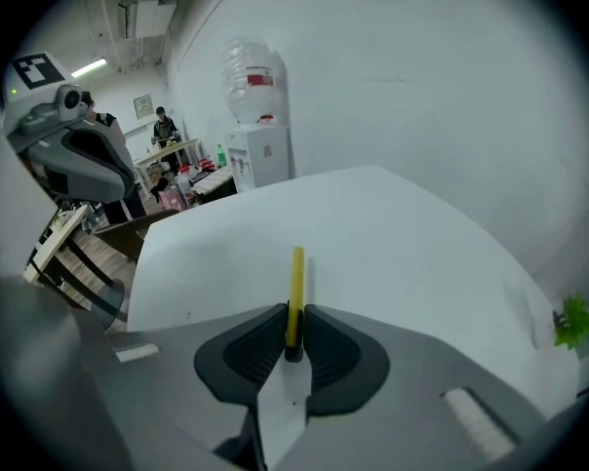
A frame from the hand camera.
Where in the image do you see any white worktop, and how far from the camera (in centimeters)?
(399, 243), 17.8 centimetres
Which is closer to the camera if you compare pixel (412, 132) and pixel (247, 197)?
pixel (247, 197)
